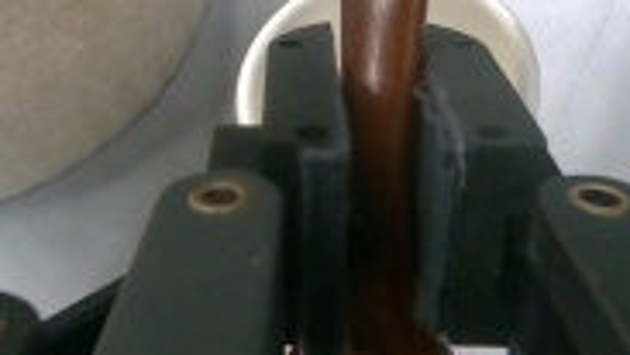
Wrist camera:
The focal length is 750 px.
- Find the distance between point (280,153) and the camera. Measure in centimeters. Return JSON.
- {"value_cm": 8.7}
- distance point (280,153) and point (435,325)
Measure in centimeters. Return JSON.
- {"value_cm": 3.0}
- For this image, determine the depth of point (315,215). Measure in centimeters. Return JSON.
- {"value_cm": 8.5}
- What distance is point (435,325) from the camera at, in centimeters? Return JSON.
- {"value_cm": 9.4}
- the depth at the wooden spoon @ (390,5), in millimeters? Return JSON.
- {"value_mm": 92}
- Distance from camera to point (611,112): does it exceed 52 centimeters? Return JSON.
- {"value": false}
